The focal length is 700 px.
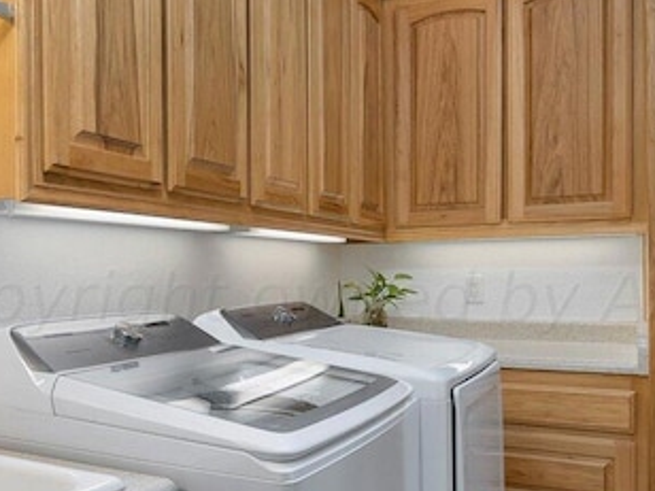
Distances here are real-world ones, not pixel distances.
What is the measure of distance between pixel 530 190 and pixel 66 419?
7.72ft

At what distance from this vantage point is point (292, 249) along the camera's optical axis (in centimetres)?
301

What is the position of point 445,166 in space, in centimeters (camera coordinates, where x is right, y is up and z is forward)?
(48, 33, 319)

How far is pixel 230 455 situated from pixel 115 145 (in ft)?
2.47

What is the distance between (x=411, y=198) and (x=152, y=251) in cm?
146

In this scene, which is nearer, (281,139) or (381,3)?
(281,139)

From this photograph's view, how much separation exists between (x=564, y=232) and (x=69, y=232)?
2053 mm

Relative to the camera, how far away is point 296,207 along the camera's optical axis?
228 centimetres

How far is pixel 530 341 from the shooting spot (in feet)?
10.7

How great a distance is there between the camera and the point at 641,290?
3.16 m

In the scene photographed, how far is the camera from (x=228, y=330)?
2.00 meters

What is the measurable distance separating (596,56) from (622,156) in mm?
404

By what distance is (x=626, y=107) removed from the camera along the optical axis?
2.98 metres

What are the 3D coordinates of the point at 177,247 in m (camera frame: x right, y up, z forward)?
(-0.48, -0.01, 2.19)

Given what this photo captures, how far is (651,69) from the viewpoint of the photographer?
2.71m

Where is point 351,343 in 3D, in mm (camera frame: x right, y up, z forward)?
(64, -303, 2175)

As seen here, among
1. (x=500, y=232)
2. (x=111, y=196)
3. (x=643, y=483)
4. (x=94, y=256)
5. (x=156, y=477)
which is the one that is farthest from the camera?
(x=500, y=232)

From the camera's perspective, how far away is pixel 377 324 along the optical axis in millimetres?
3236

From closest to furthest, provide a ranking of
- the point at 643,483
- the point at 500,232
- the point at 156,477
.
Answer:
the point at 156,477, the point at 643,483, the point at 500,232

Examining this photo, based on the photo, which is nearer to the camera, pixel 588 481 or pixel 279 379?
pixel 279 379

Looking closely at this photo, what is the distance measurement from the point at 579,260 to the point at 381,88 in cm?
113

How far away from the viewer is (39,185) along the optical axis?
1.27 meters

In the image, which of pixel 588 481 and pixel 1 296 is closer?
pixel 1 296
